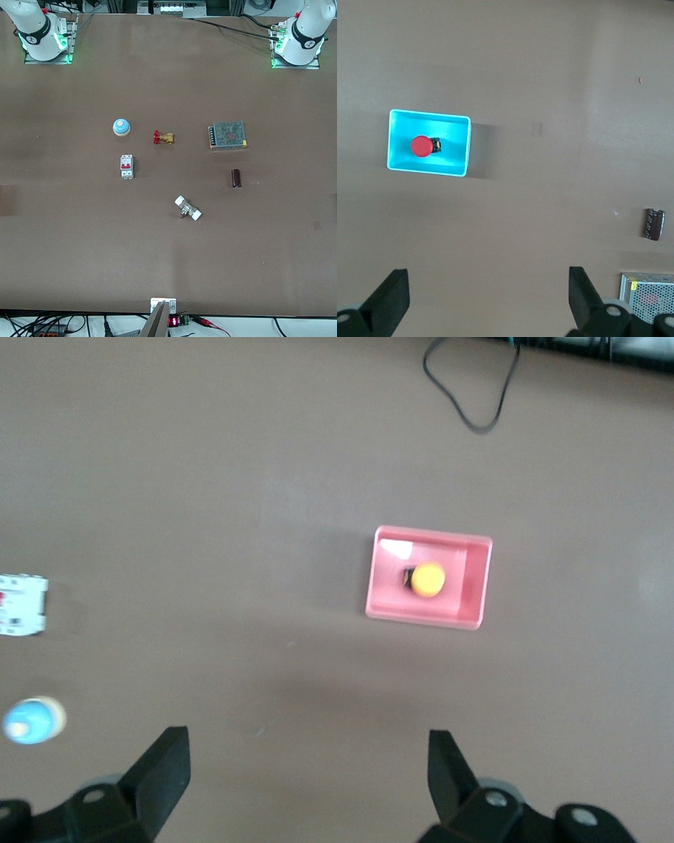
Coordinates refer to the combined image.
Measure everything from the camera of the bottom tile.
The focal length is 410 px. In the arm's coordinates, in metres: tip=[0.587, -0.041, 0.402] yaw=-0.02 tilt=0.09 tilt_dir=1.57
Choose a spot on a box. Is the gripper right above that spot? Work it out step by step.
Box: at (422, 615)
Going straight down, the gripper lands at: (330, 625)
Error right in the image ≈ 0.123 m
Error up in the image ≈ 0.015 m
Image right, in the arm's axes = (cos(yaw), sin(yaw)) = (cos(-0.02), sin(-0.02)) = (1.000, -0.020)
Image up, in the arm's axes = (-sin(yaw), cos(yaw)) = (0.020, 1.000)
Move = error right × image right + error up × image up = 0.123 × (1.000, -0.020) + 0.015 × (0.020, 1.000) = (0.123, 0.013) m
Target = tip + move = (0.587, -0.041) + (0.123, 0.013) = (0.710, -0.028) m
Length of the move = √(0.123² + 0.013²) = 0.124 m
Lined up (within 0.02 m)? 0.124 ≥ 0.02, so no
